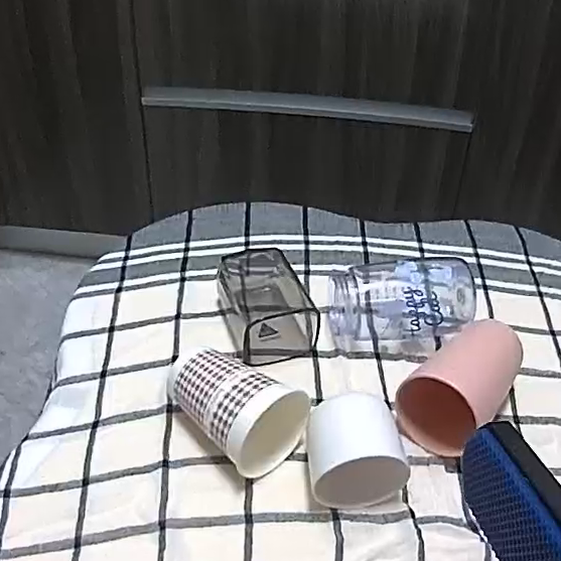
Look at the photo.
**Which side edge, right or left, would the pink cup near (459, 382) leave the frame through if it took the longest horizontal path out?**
left

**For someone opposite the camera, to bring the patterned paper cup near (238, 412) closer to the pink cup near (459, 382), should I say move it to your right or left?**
left

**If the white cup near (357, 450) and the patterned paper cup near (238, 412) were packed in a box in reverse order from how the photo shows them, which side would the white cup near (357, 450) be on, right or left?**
left

